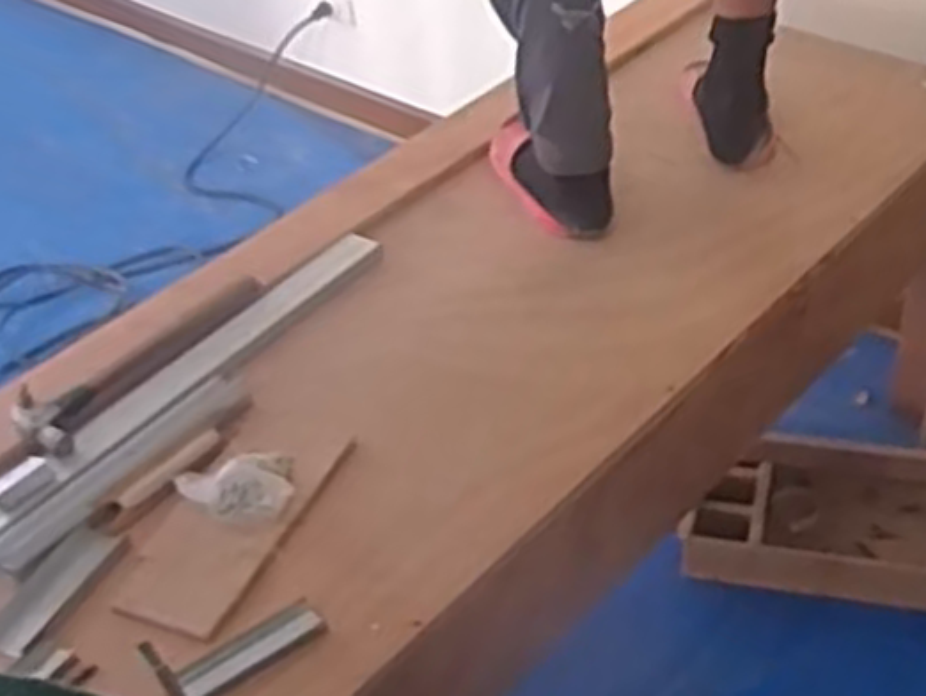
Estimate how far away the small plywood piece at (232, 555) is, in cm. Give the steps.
Edges: (299, 432), (151, 623)
Physical size across the view ≈ 24.0 cm
Size in pixels = √((299 − 151)² + (623 − 432)²) = 242 px
Focal length ≈ 1210 px
Distance from the camera = focal length × physical size ÷ size in pixels = 1210 × 24.0 ÷ 242 = 120.0 cm
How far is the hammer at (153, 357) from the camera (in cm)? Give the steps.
Edges: (11, 410), (263, 292)
Physical size across the view ≈ 31.5 cm
Size in pixels = √((263 − 11)² + (410 − 292)²) = 278 px
Distance from the camera = focal length × physical size ÷ size in pixels = 1210 × 31.5 ÷ 278 = 137.1 cm
